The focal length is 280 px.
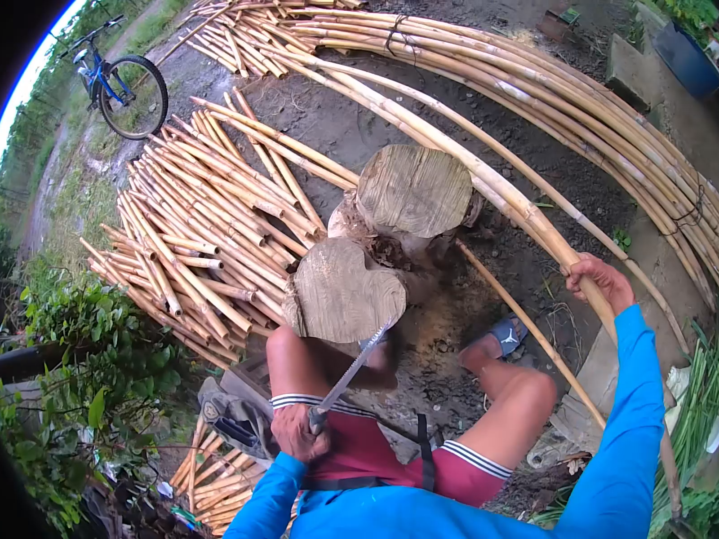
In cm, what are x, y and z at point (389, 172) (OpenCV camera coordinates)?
(5.5, -19.1, 51.4)

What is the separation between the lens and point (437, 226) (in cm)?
50.9

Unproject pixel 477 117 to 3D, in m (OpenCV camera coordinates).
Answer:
(0.461, -0.632, 0.927)

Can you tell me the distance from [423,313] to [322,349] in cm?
45.6

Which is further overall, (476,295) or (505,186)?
(476,295)

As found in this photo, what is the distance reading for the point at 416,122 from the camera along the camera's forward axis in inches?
23.46

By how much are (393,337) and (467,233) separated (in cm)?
44.7

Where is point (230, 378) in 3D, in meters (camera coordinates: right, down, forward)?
(-0.308, 0.246, 0.556)

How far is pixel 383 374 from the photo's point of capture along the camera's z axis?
0.798 metres

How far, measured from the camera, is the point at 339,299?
53.4cm

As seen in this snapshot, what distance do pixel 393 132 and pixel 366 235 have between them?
0.614m

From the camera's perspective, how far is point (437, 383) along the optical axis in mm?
916

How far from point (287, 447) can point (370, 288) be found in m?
0.340

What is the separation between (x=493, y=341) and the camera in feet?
2.648

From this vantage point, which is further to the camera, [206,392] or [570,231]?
[570,231]

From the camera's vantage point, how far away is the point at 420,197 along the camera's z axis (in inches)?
20.27

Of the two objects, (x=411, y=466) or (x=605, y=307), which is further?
(x=411, y=466)

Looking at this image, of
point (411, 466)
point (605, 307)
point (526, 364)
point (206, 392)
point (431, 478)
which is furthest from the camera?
point (526, 364)

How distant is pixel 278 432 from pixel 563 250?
0.612 metres

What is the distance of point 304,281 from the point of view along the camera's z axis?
1.768 feet

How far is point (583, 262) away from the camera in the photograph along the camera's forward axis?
1.140ft

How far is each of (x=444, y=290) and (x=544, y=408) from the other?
57.1 centimetres

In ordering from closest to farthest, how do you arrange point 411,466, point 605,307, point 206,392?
point 605,307, point 411,466, point 206,392
